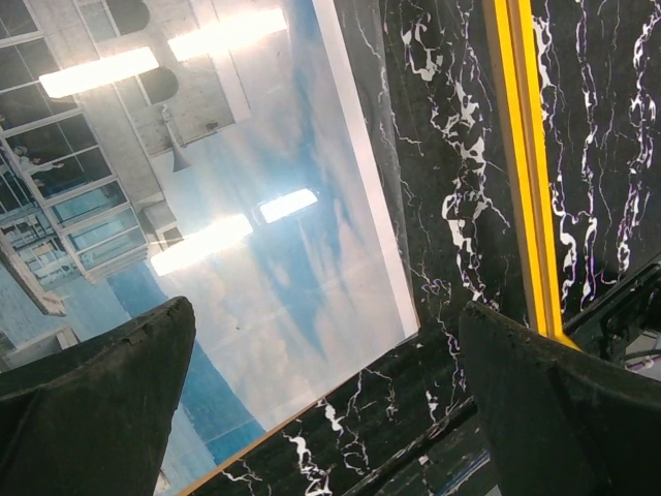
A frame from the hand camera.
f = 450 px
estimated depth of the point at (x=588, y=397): 3 in
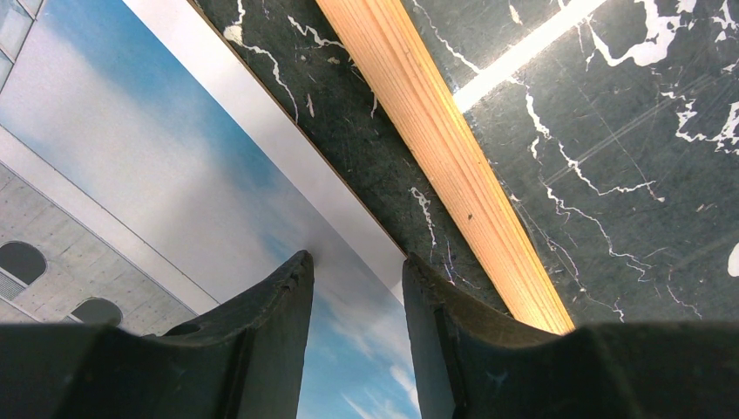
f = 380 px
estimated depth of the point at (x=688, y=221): 6 in
